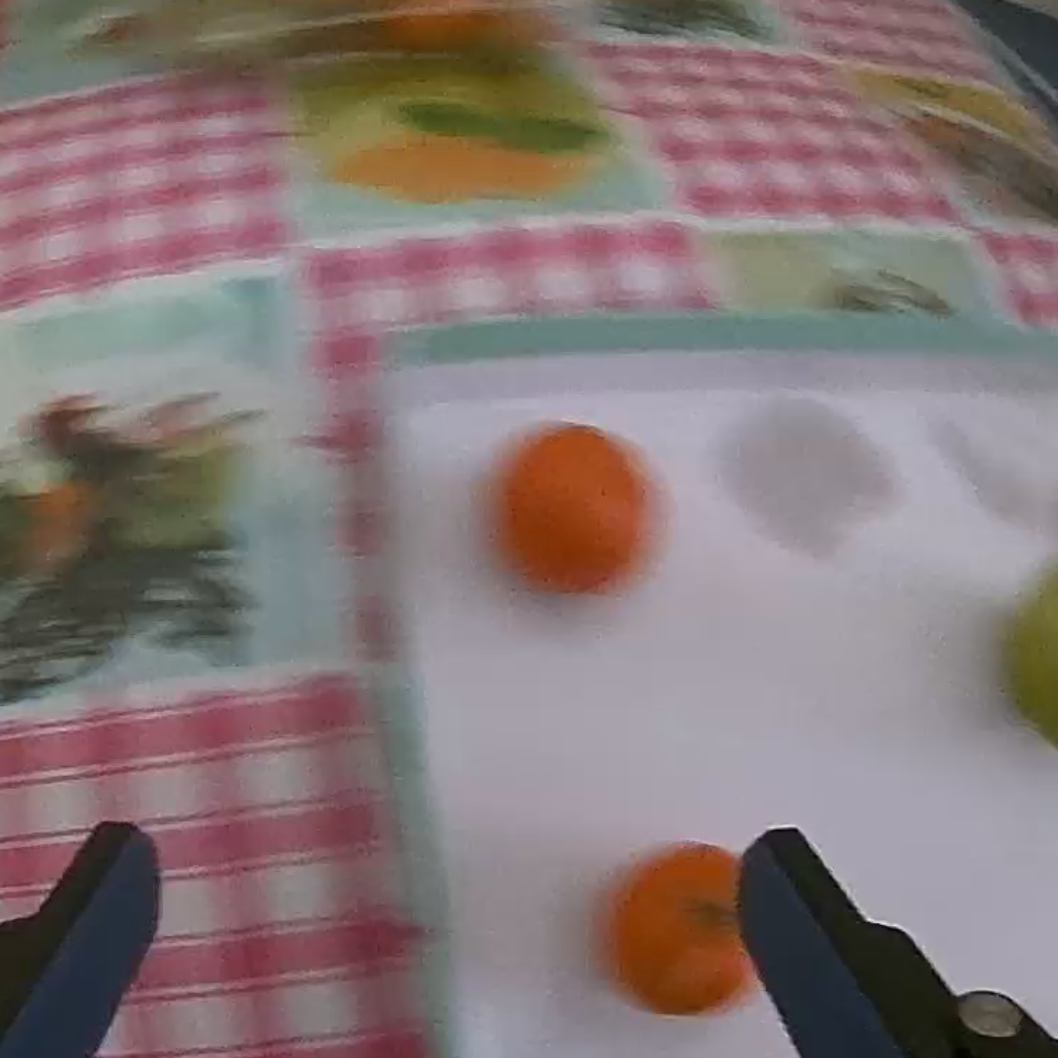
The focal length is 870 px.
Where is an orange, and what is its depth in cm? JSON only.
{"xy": [570, 501], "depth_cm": 18.2}
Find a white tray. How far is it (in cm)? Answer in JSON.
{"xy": [799, 661], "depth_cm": 20.2}
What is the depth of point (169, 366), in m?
0.23
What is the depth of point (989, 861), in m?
0.18
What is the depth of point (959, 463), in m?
0.23
